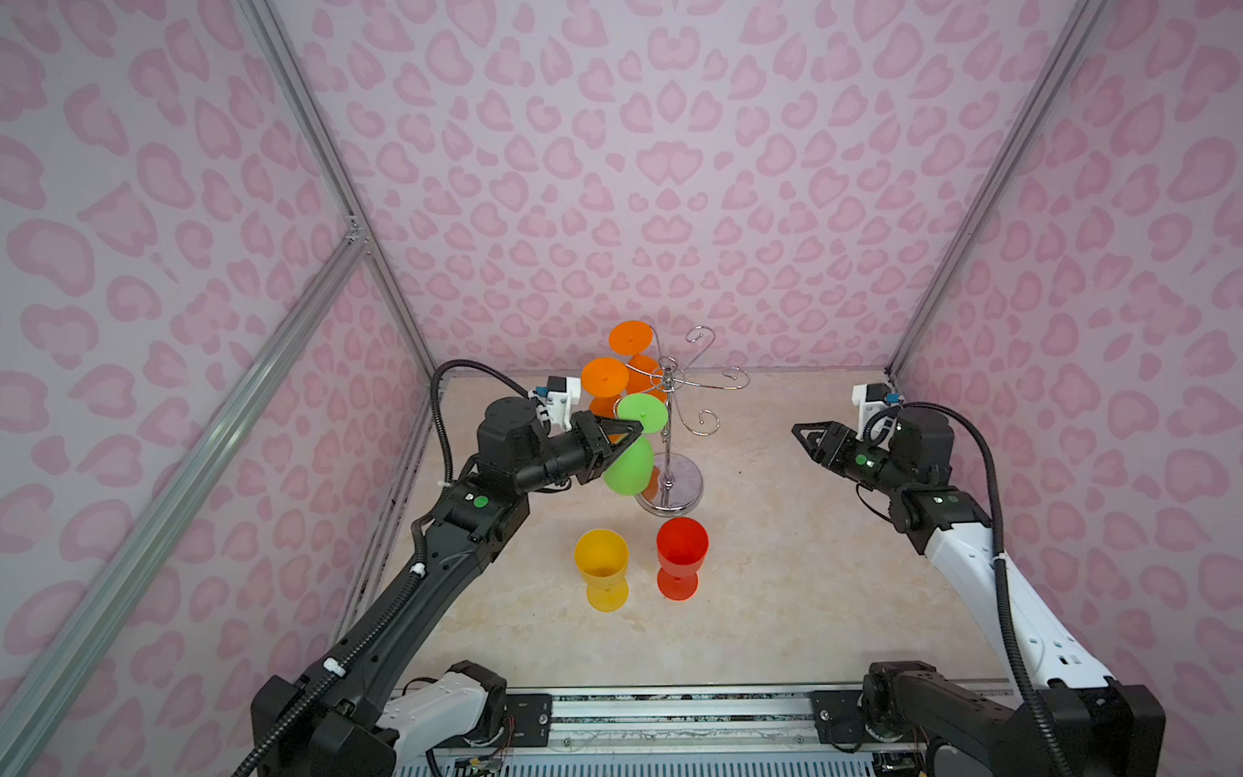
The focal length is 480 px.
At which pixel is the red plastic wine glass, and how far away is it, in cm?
(682, 544), 76.4 cm
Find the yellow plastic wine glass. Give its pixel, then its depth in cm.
(600, 554), 80.4 cm
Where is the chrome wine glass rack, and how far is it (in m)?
(675, 486), 1.042 m
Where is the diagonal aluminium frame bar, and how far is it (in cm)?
(259, 386), 67.2 cm
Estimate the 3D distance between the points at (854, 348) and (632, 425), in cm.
79.2
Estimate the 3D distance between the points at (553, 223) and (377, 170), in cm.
32.2
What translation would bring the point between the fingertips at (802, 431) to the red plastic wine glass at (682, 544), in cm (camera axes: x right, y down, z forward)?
-20.0, 17.8, -2.9
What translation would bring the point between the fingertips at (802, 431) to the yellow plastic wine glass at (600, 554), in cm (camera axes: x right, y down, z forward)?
-33.2, 20.5, 1.1
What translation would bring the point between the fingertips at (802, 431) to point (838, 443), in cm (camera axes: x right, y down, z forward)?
1.5, 1.4, -10.5
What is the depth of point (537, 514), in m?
0.985
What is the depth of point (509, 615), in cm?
85.5
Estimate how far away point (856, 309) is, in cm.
113.0
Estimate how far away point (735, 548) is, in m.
0.931
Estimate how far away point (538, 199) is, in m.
0.930
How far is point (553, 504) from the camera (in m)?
0.994
